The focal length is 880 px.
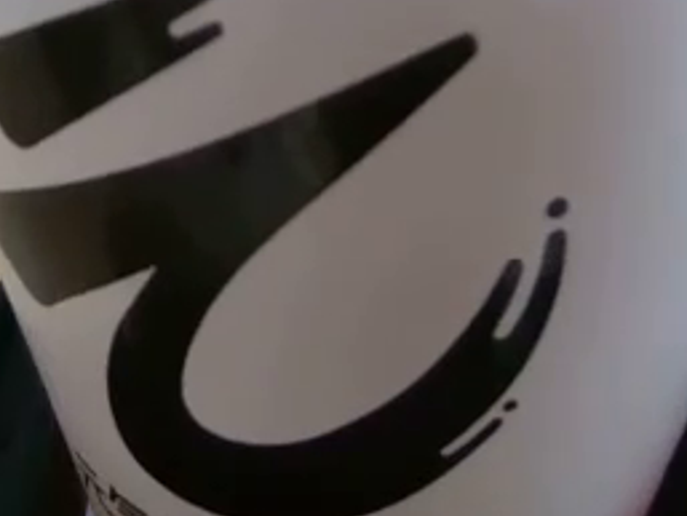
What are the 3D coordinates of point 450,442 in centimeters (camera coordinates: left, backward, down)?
(-0.8, -6.9, 1.4)

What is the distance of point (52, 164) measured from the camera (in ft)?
0.198

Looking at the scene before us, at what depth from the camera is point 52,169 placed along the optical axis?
0.061 m

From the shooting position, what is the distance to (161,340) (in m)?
0.066

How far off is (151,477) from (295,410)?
0.053 ft

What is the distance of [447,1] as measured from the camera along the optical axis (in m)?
0.052

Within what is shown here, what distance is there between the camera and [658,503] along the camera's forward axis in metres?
0.092

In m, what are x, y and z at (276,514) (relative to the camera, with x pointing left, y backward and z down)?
(0.006, -0.073, 0.021)

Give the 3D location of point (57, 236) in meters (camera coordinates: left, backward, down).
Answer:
(0.021, -0.064, -0.002)

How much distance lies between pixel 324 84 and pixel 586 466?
0.132 ft

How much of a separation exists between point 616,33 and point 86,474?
59 millimetres

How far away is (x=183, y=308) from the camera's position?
6.4 cm

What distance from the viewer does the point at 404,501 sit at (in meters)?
0.072

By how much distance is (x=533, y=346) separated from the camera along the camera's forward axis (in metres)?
0.065

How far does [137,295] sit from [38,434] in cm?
2.6

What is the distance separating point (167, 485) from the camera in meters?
0.074

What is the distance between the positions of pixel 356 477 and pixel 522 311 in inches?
0.76
